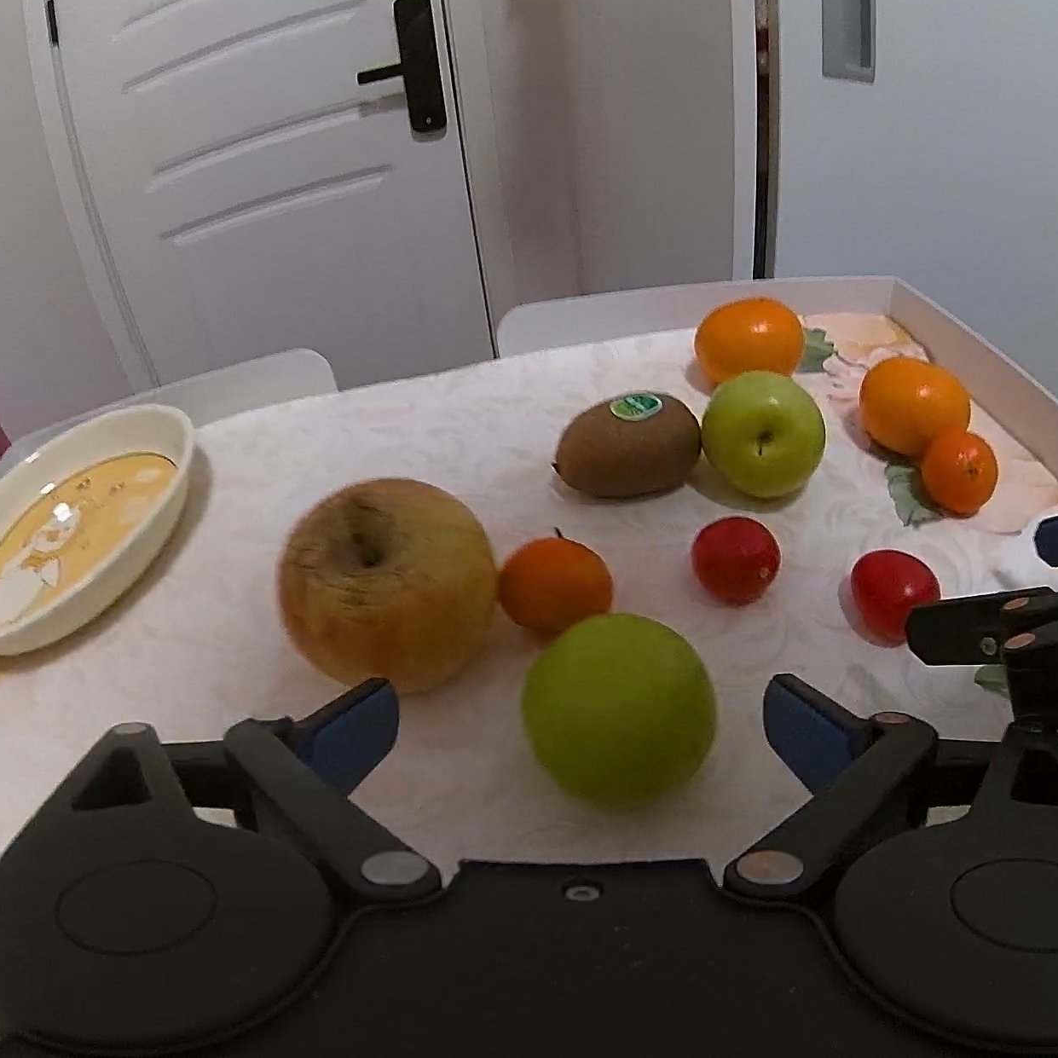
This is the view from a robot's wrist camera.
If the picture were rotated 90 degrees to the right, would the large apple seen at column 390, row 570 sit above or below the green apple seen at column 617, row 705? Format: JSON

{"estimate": "above"}

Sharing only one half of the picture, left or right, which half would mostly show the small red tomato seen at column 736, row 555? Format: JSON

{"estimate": "right"}

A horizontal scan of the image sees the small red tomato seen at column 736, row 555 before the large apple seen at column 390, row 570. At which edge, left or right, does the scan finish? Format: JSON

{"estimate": "left"}

